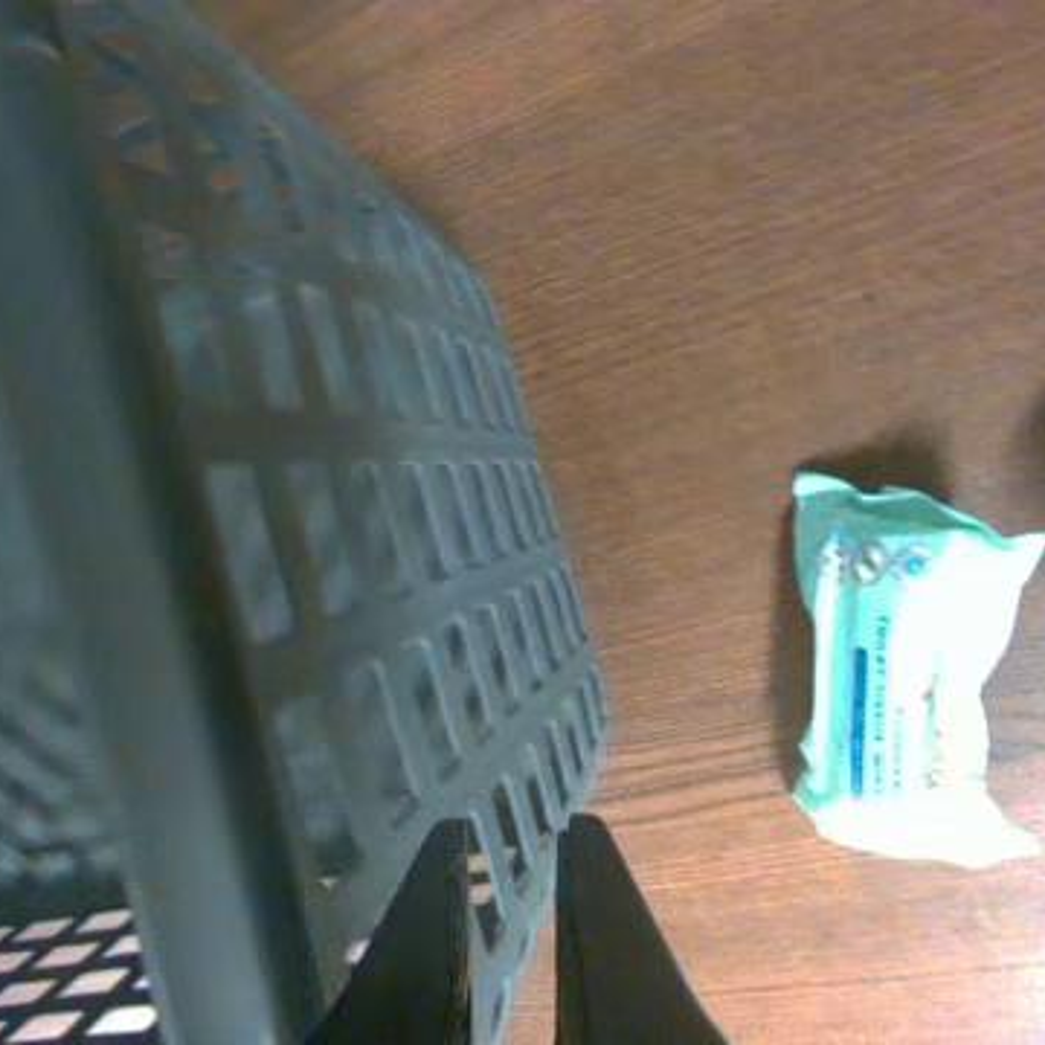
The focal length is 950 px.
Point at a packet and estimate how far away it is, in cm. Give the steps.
Position in the image: (915, 576)
Edges: (908, 858), (922, 496)
Size in the image = sqrt((922 - 908)^2 + (858 - 496)^2) = 362 px
Actual size: about 11.8 cm
Distance = focal length * actual size / size in the image = 950 * 11.8 / 362 = 31.0 cm
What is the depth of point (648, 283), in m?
0.35
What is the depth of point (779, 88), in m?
0.33
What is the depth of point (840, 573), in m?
0.31
